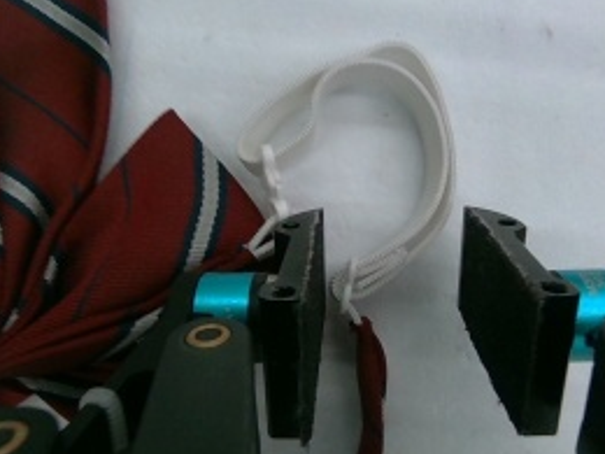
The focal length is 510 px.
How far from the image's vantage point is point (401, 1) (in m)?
0.121

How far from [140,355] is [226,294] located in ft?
0.047

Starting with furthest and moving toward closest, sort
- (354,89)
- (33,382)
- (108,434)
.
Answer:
1. (354,89)
2. (33,382)
3. (108,434)

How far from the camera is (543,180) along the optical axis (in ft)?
0.373

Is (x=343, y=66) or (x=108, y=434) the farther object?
(x=343, y=66)

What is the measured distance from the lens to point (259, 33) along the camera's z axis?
4.82 inches

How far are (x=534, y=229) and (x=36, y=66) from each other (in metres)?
0.117

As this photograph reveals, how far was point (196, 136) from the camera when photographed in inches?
4.70

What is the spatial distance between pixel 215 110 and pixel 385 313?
61 mm

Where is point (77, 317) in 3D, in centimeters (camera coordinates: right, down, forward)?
(-4.3, 1.8, 10.1)

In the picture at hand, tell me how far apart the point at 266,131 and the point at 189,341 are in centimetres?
6.2

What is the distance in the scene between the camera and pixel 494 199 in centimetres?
11.4

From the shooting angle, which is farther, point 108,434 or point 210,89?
point 210,89

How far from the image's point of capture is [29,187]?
110 mm

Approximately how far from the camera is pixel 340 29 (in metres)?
0.121

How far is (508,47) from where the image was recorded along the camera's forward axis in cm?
11.9

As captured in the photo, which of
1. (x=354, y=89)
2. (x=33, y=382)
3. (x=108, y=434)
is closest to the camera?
(x=108, y=434)

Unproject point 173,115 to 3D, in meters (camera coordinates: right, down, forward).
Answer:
(-0.028, -0.024, 0.111)

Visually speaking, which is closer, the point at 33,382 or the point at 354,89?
the point at 33,382

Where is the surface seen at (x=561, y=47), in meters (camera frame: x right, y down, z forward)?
(0.063, -0.043, 0.118)

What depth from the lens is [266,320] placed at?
0.070 meters
